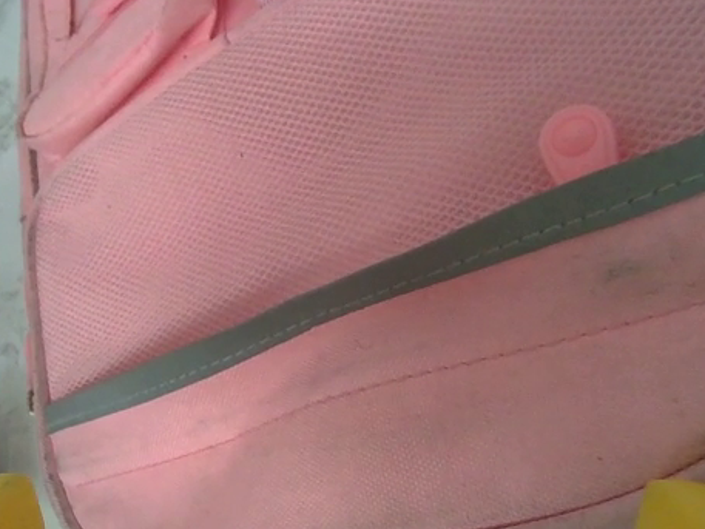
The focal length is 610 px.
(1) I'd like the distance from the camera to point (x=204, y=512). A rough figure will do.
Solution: 0.16m
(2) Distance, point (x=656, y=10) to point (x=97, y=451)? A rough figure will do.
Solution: 0.18m
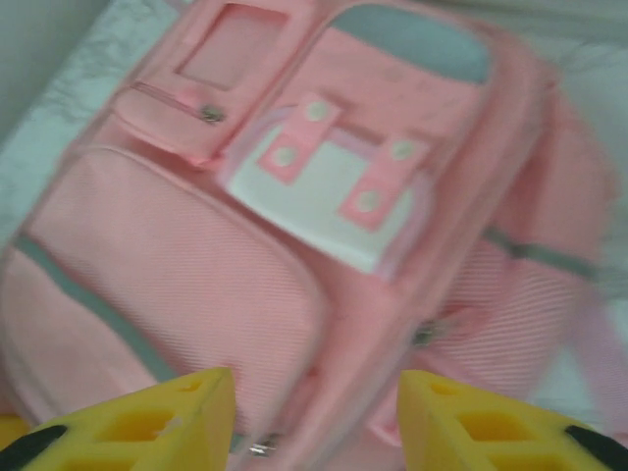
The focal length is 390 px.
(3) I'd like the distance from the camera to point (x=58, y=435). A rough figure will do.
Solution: 0.06m
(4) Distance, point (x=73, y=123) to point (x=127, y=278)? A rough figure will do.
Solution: 0.41m
